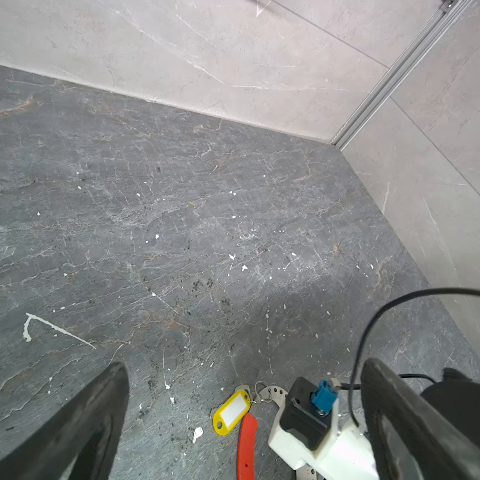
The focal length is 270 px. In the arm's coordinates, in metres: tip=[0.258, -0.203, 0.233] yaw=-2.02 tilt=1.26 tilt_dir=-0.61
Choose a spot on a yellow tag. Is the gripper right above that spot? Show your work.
Yellow tag: at (231, 411)
Going straight down, the gripper lands at: (132, 453)
Gap right in the picture ~ 0.093 m
Gap up in the picture ~ 0.035 m
Picture right, in the arm's axes = (cos(yaw), sin(yaw)) = (cos(-2.02), sin(-2.02)) = (-0.434, -0.901)
Picture up, in the arm's axes = (-sin(yaw), cos(yaw)) = (0.901, -0.434)
Move = gap right * picture right + gap up * picture up = 0.093 * (-0.434, -0.901) + 0.035 * (0.901, -0.434) = (-0.009, -0.099) m
Target = tip + move = (0.258, -0.203) + (-0.009, -0.099) = (0.249, -0.302) m
Length of the move = sqrt((-0.009)**2 + (-0.099)**2) = 0.099 m
Lined up (within 0.02 m)? 0.099 >= 0.02, so no
